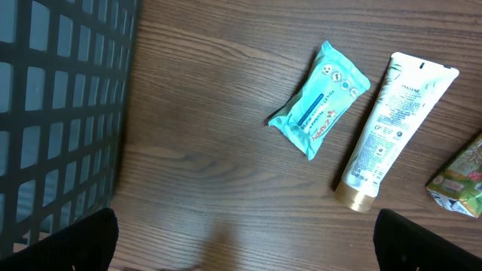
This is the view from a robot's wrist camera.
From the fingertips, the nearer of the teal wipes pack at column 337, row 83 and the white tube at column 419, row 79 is the teal wipes pack.
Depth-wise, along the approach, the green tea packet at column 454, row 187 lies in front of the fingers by one hundred ninety-four millimetres.
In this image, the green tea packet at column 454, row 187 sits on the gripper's right.
